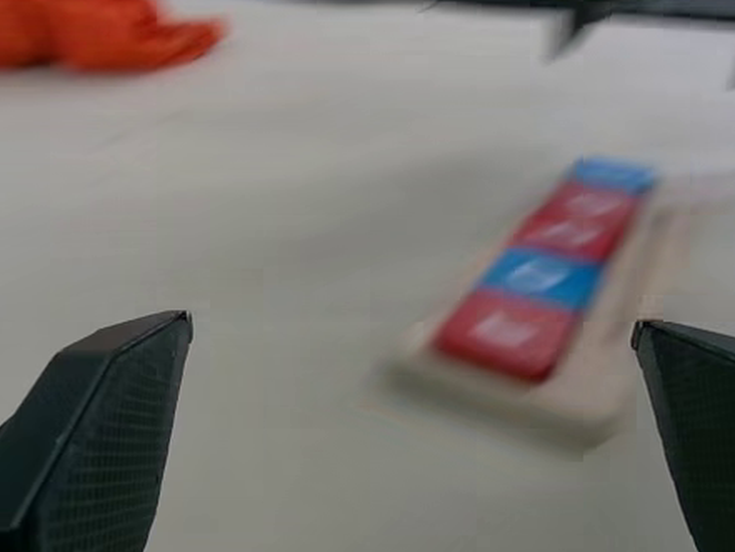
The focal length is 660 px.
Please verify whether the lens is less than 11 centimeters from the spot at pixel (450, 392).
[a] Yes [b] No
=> b
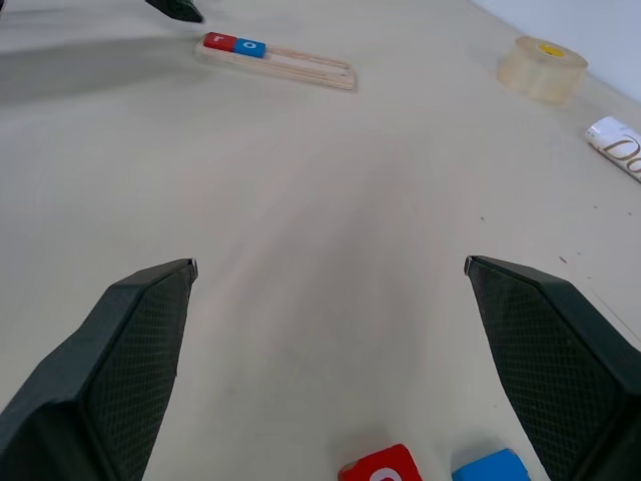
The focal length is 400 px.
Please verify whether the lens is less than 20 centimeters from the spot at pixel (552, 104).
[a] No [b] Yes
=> a
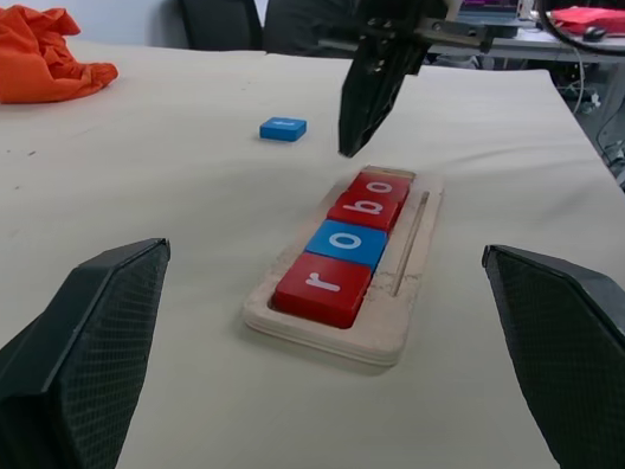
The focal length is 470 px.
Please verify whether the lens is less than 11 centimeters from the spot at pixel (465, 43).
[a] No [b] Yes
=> a
